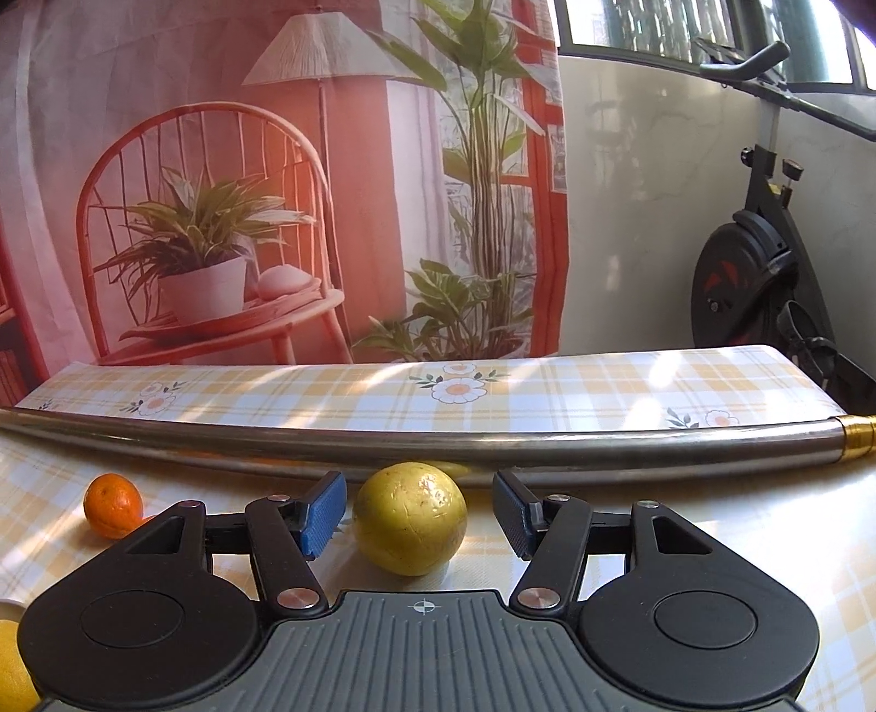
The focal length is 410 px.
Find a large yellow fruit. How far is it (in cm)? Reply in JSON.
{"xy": [409, 512], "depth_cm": 14.7}
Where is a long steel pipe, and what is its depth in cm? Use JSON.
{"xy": [542, 458], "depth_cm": 18.3}
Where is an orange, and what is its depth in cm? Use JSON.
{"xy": [114, 503], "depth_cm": 17.0}
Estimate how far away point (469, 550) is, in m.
0.169
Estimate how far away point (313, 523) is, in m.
0.099
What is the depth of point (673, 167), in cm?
93.1
